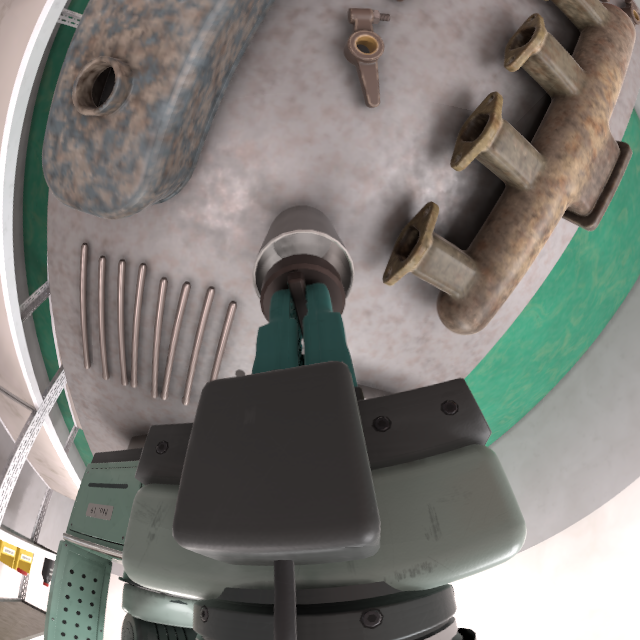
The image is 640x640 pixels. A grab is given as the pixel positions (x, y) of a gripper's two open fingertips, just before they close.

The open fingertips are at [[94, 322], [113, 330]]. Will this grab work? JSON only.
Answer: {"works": true}

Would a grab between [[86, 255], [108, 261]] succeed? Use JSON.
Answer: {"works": false, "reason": "off_balance"}

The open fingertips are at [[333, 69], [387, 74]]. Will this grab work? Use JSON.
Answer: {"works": true}

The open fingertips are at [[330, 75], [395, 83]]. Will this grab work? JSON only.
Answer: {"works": true}

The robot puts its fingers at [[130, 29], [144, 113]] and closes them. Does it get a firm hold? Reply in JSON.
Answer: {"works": false, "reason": "slips"}

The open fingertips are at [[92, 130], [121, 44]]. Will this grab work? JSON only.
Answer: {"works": true}

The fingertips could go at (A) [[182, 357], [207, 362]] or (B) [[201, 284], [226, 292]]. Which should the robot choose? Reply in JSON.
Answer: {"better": "A", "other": "slips"}

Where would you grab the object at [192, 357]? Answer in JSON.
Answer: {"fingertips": [[184, 350], [207, 358]]}

